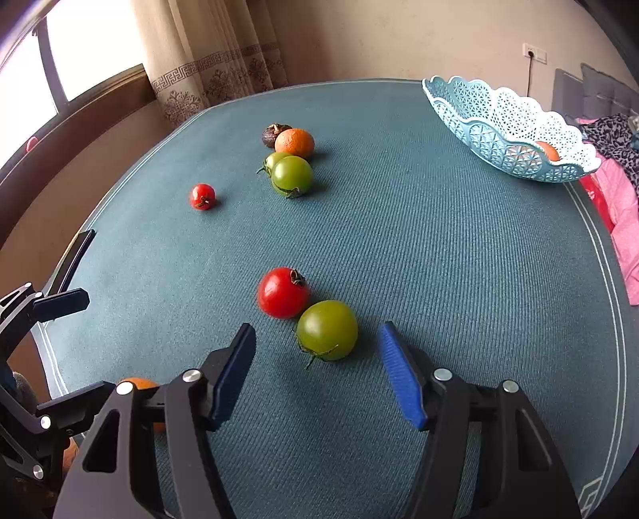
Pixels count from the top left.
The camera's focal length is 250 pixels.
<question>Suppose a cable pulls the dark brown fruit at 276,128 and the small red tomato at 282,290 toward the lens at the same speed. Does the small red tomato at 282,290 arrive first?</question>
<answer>yes</answer>
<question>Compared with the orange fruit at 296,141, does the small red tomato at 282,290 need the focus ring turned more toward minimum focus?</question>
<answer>yes</answer>
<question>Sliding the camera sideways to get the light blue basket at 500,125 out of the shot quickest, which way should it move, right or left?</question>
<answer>left</answer>
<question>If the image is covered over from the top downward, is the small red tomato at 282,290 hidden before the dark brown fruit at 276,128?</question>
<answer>no</answer>
